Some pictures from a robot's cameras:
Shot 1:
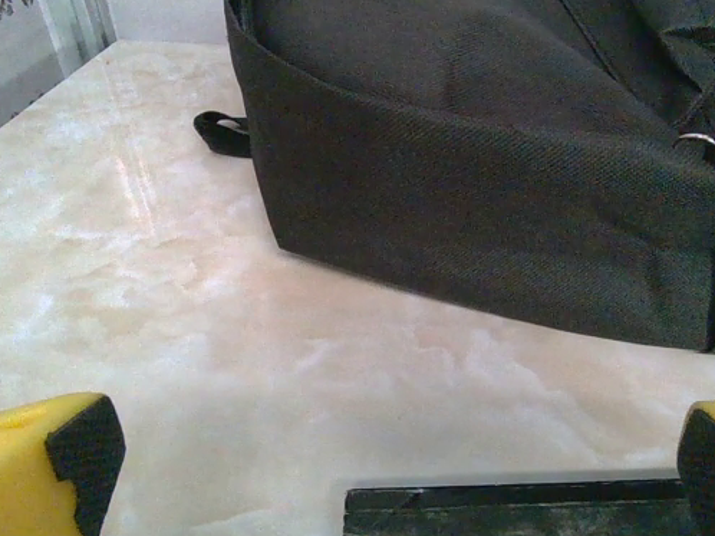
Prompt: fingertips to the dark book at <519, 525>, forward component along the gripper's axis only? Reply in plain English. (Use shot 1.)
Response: Roughly 3.1 centimeters.

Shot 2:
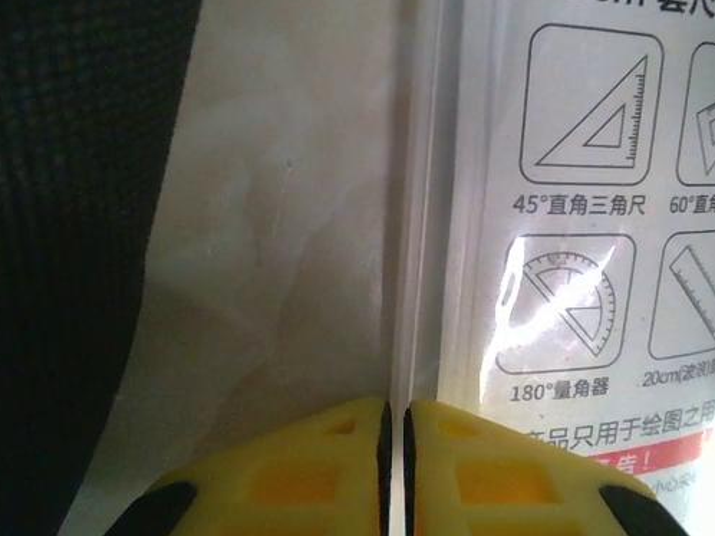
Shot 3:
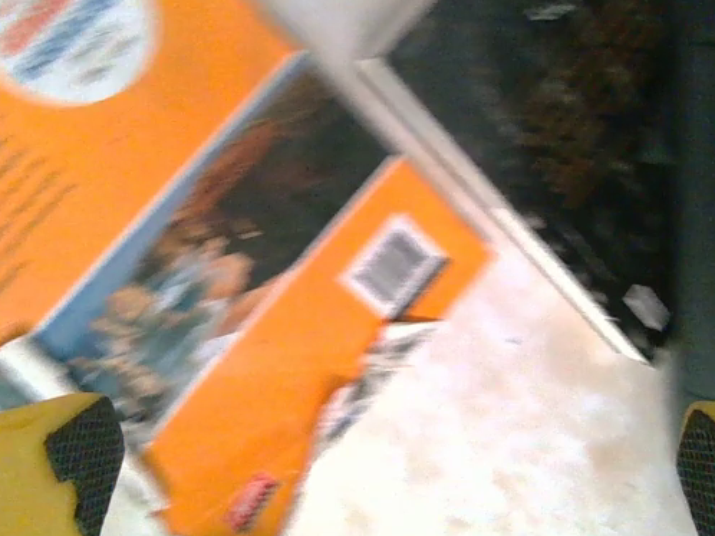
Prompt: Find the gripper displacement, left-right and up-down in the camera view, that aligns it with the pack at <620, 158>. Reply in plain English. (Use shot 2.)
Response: Approximately 3.6 centimeters to the right and 4.1 centimeters up.

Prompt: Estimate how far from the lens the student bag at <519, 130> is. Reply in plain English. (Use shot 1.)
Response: Roughly 16.3 centimeters.

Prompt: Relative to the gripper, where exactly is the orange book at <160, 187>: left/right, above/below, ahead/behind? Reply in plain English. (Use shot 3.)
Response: About 7.9 centimeters to the left, 0.0 centimeters up and 10.2 centimeters forward.

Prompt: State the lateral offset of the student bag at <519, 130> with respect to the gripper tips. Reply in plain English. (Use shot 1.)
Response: Looks like 3.5 centimeters to the right.

